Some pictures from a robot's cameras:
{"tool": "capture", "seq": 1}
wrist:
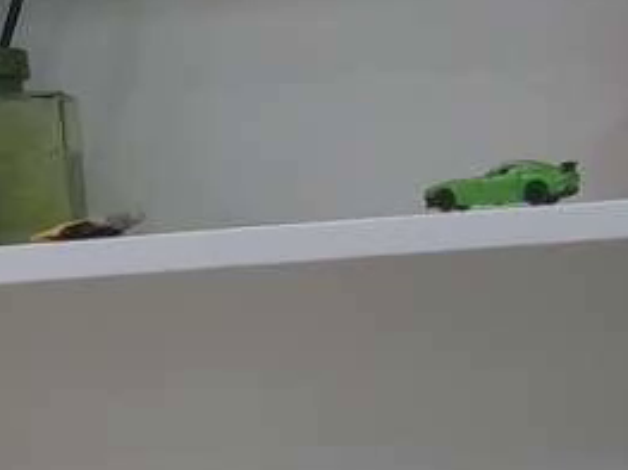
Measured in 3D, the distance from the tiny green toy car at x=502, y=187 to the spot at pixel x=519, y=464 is 284 millimetres.
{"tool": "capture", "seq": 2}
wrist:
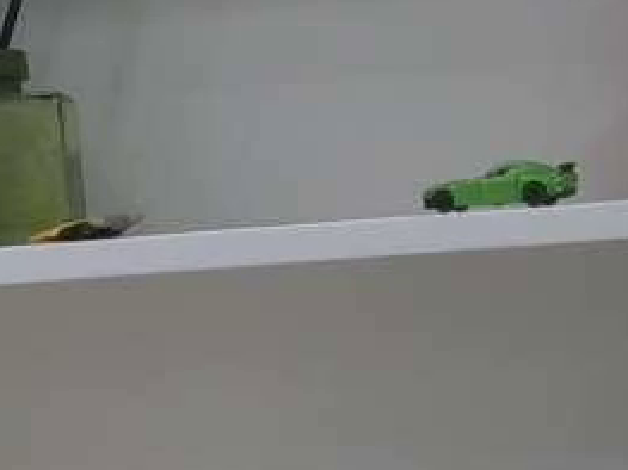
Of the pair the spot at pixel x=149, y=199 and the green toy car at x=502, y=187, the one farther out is the spot at pixel x=149, y=199.
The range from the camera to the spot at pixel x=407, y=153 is 701 millimetres.
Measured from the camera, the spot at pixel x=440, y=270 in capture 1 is 705 millimetres away.
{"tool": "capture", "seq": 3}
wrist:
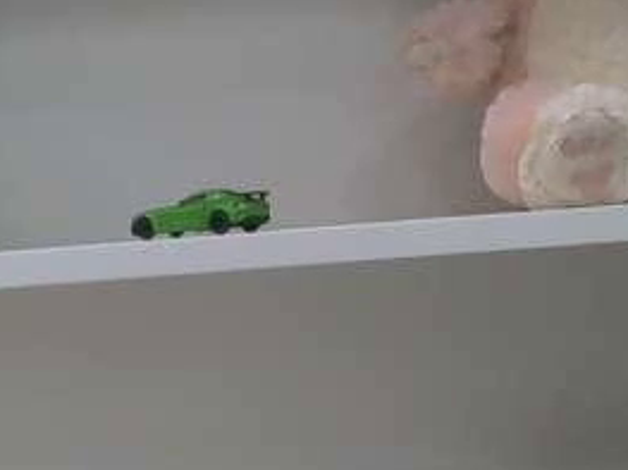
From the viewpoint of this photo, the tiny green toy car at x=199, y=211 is 517 millimetres away.
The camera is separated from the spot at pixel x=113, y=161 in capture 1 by 686 millimetres.
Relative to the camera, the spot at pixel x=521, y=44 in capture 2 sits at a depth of 706 millimetres.
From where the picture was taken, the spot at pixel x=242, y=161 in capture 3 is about 707 millimetres away.
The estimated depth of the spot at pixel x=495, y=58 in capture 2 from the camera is 705 millimetres.
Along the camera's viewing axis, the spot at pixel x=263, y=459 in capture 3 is 711 millimetres out.
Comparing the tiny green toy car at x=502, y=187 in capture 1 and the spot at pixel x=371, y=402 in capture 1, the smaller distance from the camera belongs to the tiny green toy car at x=502, y=187 in capture 1.
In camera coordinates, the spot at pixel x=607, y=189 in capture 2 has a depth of 713 millimetres.
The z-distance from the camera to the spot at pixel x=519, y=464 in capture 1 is 712 millimetres.
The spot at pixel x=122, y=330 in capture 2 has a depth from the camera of 690 millimetres.
